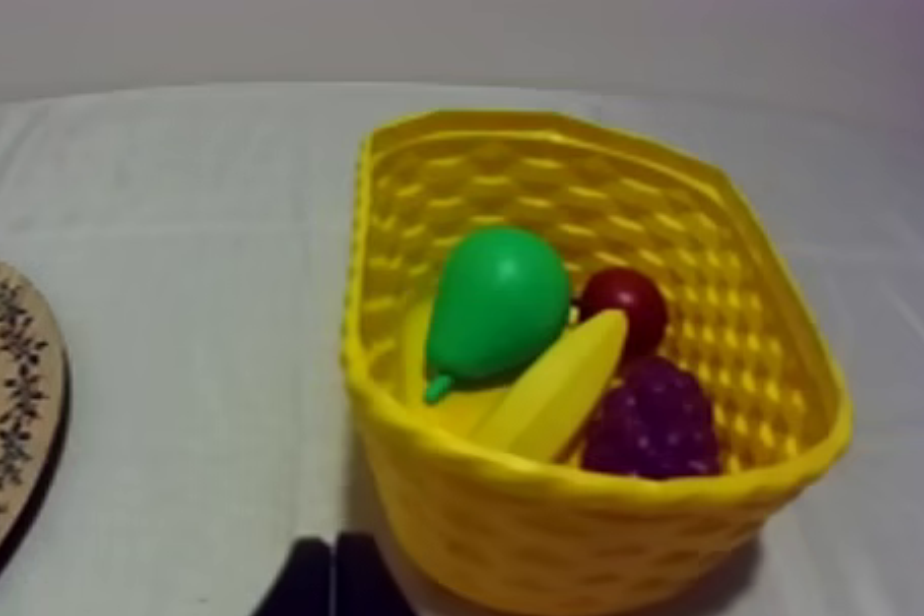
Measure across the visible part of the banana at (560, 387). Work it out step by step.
Actual span ≈ 3.3 cm
Edge pixels: (534, 362), (588, 414)
Span in the image = √((588 − 534)² + (414 − 362)²) = 75 px
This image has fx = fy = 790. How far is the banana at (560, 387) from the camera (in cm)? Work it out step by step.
Distance = focal length × actual span / span in the image = 790 × 3.3 / 75 = 34.8 cm
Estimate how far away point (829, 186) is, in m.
0.541
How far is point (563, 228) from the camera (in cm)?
39.1
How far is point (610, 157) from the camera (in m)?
0.362
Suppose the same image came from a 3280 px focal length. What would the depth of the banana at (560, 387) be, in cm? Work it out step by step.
Distance = focal length × actual span / span in the image = 3280 × 3.3 / 75 = 144.3 cm
